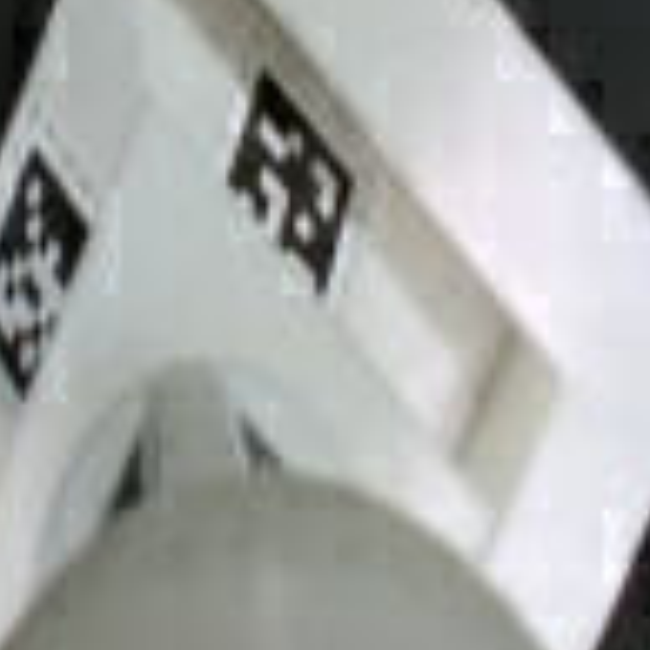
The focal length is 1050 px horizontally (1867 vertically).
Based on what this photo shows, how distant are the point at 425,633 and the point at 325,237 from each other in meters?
0.111

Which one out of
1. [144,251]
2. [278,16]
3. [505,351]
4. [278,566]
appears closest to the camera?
[278,566]

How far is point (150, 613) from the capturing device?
0.071 metres

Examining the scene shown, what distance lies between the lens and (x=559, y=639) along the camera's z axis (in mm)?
183

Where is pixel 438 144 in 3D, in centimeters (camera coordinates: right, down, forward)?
(1.8, -1.6, 17.0)

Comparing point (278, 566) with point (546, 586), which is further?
point (546, 586)

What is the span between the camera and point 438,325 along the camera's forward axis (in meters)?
0.191

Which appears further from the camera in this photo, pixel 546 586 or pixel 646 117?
pixel 646 117

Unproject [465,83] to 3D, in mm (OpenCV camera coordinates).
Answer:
(22, -21, 170)

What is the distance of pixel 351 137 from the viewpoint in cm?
18.6

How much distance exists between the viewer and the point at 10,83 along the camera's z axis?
0.187 metres

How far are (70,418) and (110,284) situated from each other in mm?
11

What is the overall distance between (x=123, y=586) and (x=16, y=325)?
112 millimetres

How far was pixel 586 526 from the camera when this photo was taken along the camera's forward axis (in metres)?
0.181

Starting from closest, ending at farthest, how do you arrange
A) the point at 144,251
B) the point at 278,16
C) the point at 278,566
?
the point at 278,566 < the point at 144,251 < the point at 278,16

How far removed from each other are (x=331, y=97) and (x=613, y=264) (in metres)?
0.048

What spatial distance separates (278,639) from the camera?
0.232 ft

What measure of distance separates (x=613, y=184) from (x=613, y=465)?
2.6cm

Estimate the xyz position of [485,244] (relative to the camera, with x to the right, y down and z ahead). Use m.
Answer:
(0.025, -0.007, 0.173)

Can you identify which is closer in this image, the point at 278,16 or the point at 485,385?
the point at 278,16

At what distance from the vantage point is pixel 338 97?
17.2 centimetres

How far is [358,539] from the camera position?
75 millimetres

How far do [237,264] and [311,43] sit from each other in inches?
1.44
